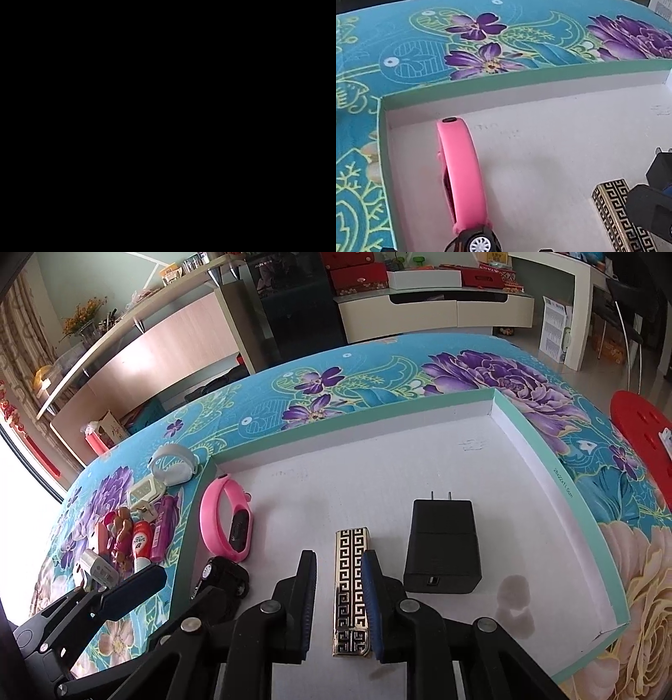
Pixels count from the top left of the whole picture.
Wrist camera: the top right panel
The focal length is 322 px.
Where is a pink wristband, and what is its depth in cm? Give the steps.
Position in the image: (461, 181)
Endpoints: (444, 177), (480, 170)
Size in pixels = √((480 - 444)² + (177 - 170)²) = 37 px
Actual size ≈ 1.7 cm
Depth = focal length · actual size / size in pixels = 322 · 1.7 / 37 = 14.8 cm
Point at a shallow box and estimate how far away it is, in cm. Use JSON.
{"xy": [562, 95], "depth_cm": 25.9}
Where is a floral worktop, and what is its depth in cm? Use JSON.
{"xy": [353, 63], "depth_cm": 28.5}
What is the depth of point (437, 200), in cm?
19.7
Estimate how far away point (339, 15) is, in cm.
34.7
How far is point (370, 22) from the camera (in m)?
0.332
